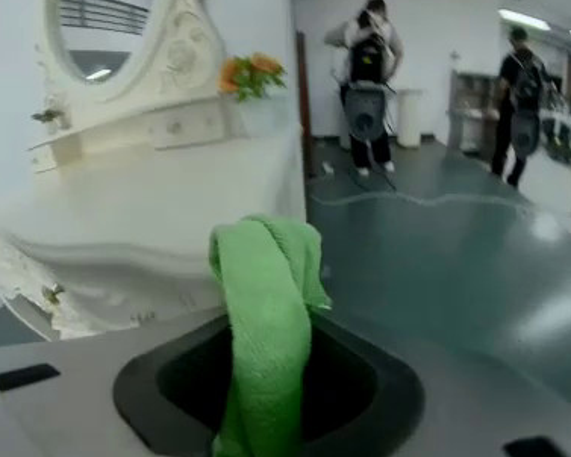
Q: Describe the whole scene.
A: In the foreground, a green cloth sticks up out of a black-rimmed opening in a grey surface. To the left is a cream dressing table with a carved mirror and a pot of orange flowers. On the right, two people wearing gear on their backs stand on a shiny dark green floor, with a cable running across it.
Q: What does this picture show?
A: A green cloth hangs out of a dark opening in front of an ornate cream dressing table, with people standing in the room behind.
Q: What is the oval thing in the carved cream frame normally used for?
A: Looking at your reflection
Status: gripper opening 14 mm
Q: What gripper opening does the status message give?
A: 14 mm
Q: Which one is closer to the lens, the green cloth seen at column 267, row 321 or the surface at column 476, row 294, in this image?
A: the green cloth seen at column 267, row 321
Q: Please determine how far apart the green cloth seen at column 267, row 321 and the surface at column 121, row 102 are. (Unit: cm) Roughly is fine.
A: about 66 cm
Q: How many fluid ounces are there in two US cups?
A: Two US cups hold 16 US fluid ounces.
